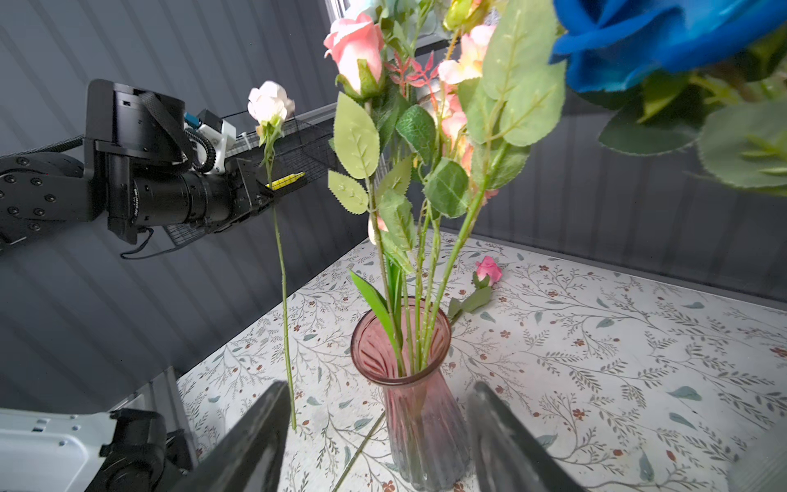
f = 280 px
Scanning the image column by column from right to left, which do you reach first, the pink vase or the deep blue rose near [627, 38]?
the deep blue rose
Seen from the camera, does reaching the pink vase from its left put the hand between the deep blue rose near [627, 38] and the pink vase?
no
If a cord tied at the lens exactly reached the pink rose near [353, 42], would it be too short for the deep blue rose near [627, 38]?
no
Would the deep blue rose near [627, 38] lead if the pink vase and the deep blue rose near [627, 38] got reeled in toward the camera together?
yes
